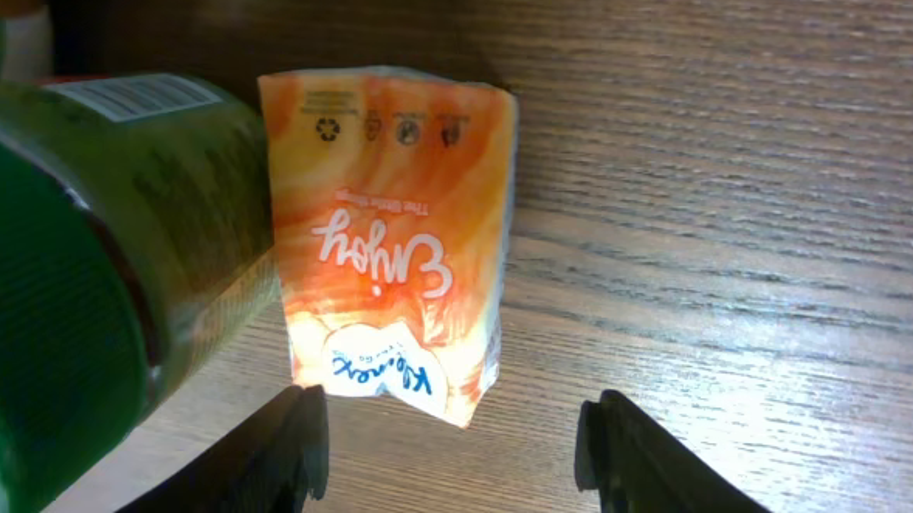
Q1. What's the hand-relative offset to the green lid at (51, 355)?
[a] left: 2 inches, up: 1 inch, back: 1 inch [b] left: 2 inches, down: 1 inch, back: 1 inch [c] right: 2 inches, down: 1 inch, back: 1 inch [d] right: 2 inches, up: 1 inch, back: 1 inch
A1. a

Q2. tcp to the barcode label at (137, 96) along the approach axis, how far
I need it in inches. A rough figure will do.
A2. 1 inch

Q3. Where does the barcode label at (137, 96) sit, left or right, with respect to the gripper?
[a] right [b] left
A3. b

